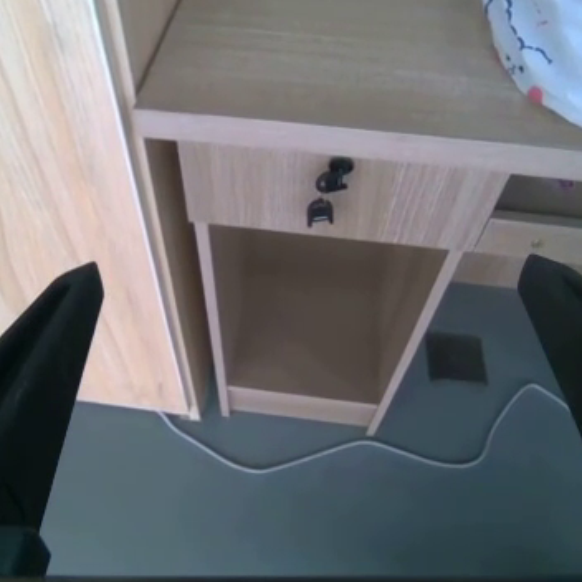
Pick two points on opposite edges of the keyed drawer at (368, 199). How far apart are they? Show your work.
Physical size ≈ 27.4 cm
Endpoints: (184, 181), (490, 211)
Apparent size = √((490 - 184)² + (211 - 181)²) = 307 px
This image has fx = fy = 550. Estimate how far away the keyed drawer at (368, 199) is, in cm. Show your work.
Depth = focal length × physical size / apparent size = 550 × 27.4 / 307 = 49.1 cm
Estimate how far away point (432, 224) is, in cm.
50.5
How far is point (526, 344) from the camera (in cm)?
110.9
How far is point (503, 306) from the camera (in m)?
1.165
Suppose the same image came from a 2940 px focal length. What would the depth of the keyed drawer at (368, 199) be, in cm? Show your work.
Depth = focal length × physical size / apparent size = 2940 × 27.4 / 307 = 262.4 cm
